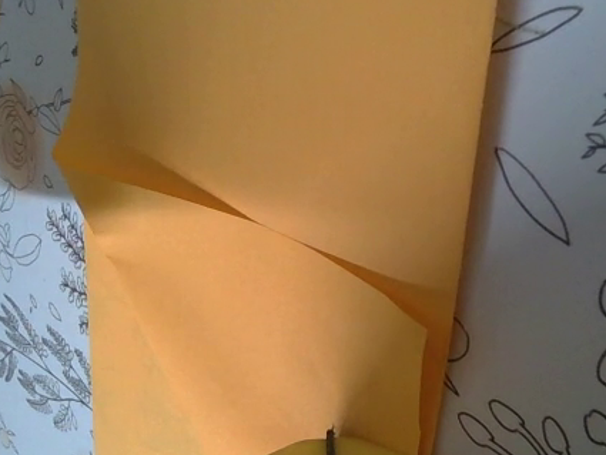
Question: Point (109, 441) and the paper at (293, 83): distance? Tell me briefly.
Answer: The distance from point (109, 441) to the paper at (293, 83) is 4 inches.

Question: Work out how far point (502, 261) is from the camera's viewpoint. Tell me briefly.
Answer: The distance between the lens and point (502, 261) is 3 inches.

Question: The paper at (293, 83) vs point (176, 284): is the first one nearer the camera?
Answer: Yes.

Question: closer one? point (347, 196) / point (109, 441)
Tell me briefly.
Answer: Weighing point (347, 196) against point (109, 441) for camera distance, the nearer is point (347, 196).

